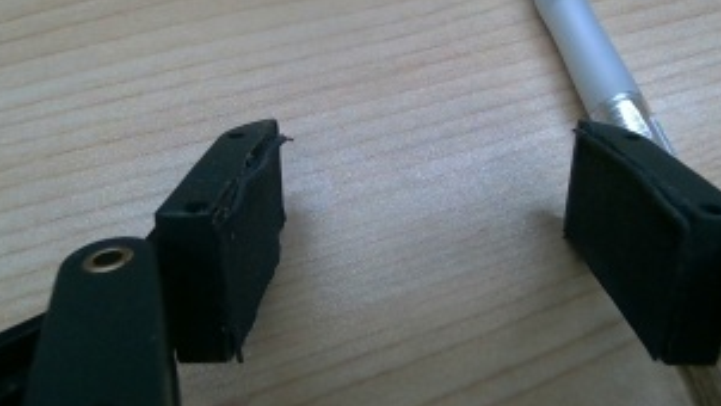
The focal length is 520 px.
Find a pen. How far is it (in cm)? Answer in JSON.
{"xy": [607, 91], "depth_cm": 11.2}
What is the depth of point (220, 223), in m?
0.067
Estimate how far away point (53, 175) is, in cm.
11.2
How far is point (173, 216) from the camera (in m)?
0.066
